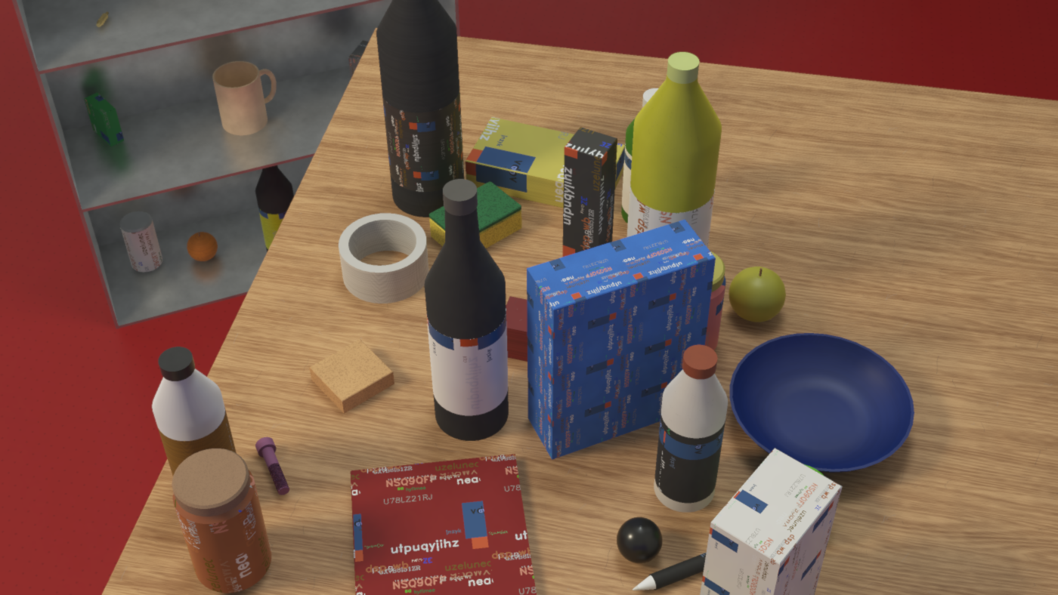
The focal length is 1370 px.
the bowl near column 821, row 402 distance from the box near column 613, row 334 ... 0.3 m.
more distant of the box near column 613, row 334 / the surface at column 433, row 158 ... The surface at column 433, row 158.
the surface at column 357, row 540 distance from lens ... 1.3 m.
